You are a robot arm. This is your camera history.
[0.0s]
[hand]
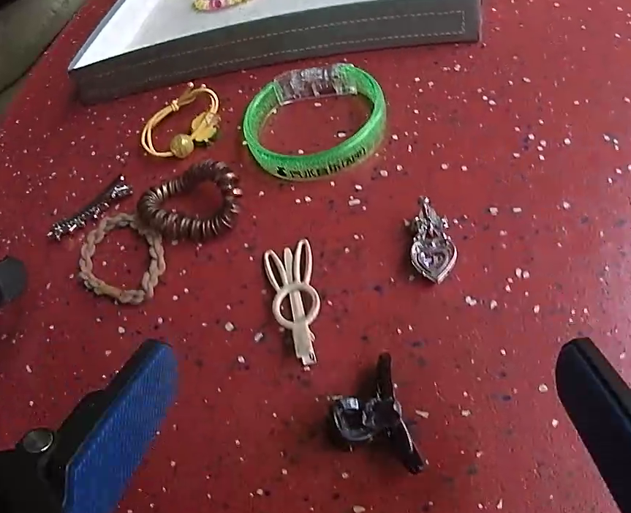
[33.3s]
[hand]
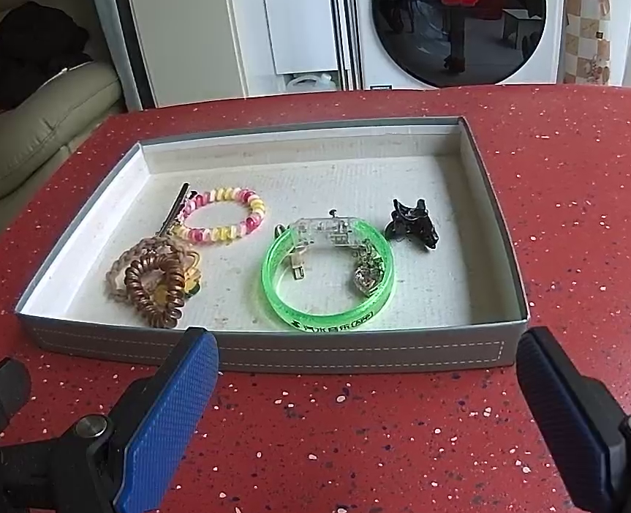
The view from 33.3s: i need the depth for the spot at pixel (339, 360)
~21.1cm.
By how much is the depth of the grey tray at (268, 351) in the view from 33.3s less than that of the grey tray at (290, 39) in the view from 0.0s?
3.9cm.
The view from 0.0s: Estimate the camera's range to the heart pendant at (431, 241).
~17.6cm.
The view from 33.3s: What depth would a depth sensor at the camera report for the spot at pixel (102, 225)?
~33.3cm.
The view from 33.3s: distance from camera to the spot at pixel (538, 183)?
~31.3cm.
